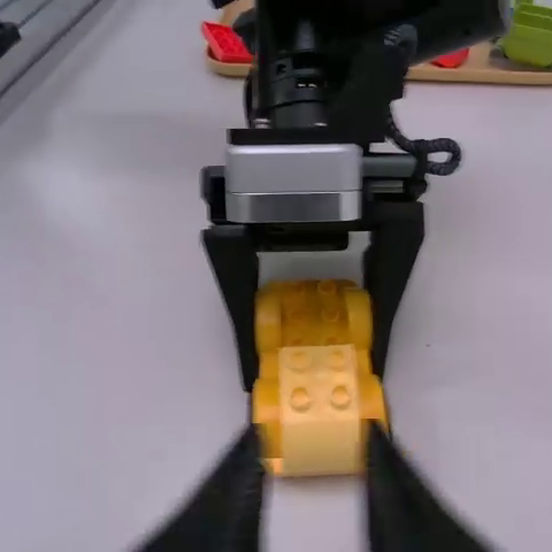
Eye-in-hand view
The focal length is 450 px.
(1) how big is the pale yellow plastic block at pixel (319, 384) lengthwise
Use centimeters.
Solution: It comes to about 5.2 centimeters.
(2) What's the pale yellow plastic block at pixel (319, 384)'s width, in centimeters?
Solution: Looks like 3.1 centimeters.
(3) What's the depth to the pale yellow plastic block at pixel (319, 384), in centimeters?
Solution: The pale yellow plastic block at pixel (319, 384) sits about 18.6 centimeters away.
